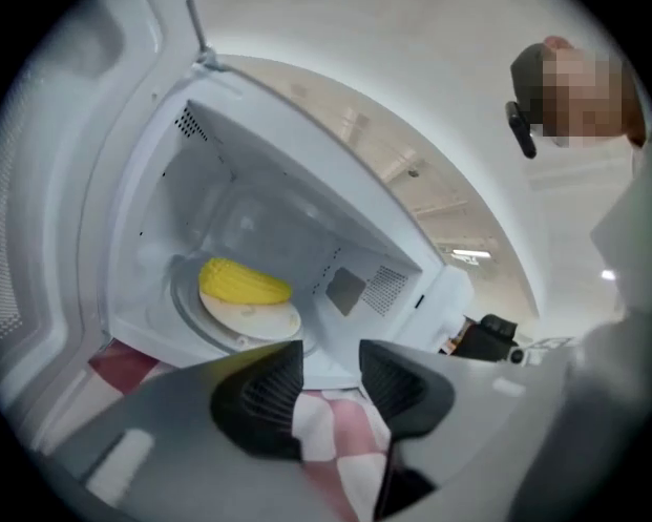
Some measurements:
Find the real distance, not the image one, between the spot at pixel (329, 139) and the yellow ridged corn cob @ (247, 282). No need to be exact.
19 centimetres

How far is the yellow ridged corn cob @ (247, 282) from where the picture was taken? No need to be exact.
20 centimetres

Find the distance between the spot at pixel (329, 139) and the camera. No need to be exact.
10 centimetres

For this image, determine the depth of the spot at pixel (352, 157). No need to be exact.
11 centimetres

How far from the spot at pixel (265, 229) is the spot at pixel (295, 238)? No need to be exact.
7 centimetres

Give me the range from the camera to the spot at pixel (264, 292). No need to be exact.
22 centimetres

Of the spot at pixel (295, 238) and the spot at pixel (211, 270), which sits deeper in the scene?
the spot at pixel (295, 238)

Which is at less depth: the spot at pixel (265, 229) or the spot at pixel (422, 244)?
the spot at pixel (422, 244)

